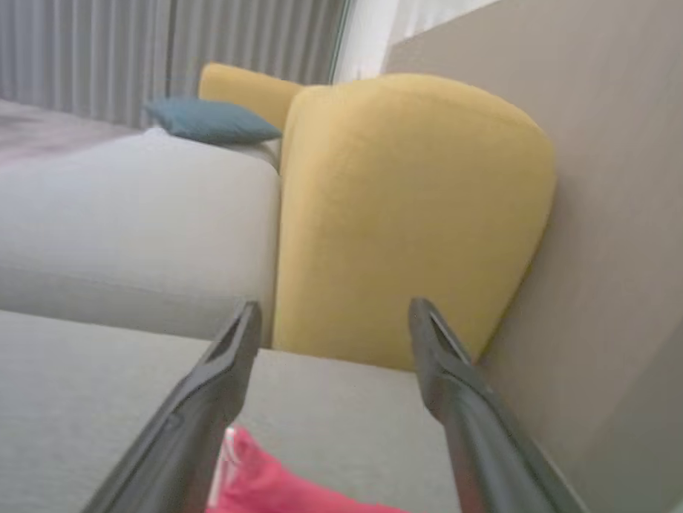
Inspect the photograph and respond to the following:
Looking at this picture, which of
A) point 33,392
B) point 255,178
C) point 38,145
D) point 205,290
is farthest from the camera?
point 38,145

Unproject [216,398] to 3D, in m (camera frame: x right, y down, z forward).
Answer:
(-0.027, 0.030, 0.075)

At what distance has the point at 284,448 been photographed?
0.264m

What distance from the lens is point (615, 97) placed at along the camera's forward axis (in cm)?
44.3

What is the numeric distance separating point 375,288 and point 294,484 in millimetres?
282

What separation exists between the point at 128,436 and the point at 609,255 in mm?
486

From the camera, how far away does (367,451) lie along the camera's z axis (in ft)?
0.938

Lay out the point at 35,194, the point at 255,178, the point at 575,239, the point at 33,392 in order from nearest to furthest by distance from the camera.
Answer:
the point at 33,392, the point at 575,239, the point at 35,194, the point at 255,178

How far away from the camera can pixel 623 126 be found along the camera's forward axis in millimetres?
423

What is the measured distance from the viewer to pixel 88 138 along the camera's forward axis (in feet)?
8.107

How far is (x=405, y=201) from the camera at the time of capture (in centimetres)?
42.0

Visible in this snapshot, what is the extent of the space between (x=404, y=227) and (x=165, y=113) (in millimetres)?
1422

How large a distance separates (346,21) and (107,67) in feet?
6.609

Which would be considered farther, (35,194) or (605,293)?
(35,194)

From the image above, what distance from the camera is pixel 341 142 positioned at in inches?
16.64

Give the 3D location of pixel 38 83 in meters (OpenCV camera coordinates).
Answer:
(-2.553, -1.460, 3.018)

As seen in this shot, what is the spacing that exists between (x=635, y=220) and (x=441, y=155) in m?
0.211

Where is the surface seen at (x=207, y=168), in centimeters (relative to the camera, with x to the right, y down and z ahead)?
(-38.1, -25.0, 104.8)

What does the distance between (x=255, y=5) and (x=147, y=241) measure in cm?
327.6

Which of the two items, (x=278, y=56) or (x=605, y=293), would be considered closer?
(x=605, y=293)

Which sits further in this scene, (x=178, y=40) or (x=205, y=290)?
(x=178, y=40)

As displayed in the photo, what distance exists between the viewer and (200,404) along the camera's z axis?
2.80 inches

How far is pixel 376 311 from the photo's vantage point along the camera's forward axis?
46.8 centimetres
